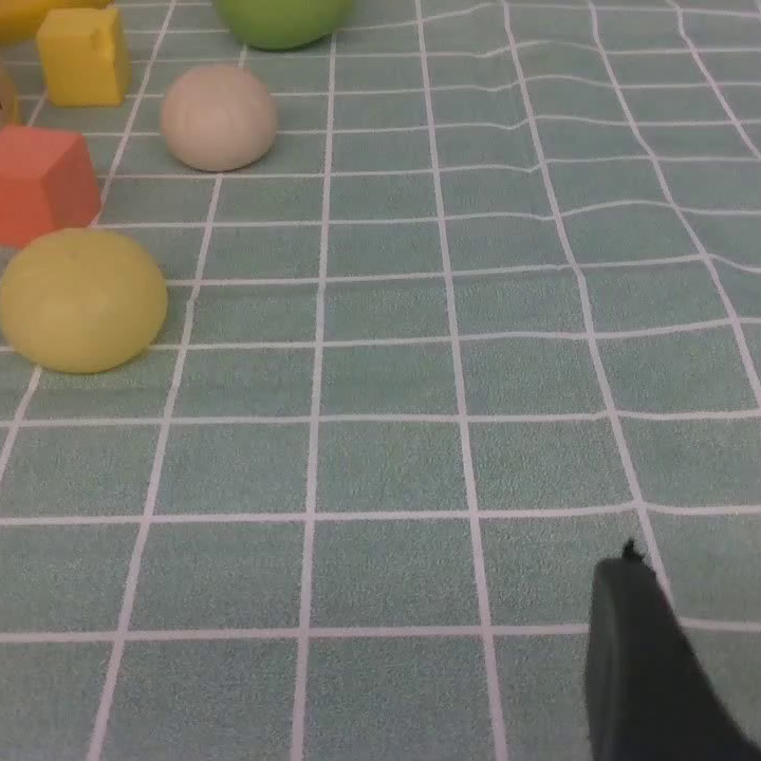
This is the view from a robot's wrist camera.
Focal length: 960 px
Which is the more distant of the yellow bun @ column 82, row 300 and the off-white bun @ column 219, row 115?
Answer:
The off-white bun.
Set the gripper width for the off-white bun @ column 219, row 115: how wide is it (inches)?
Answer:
About 2.0 inches.
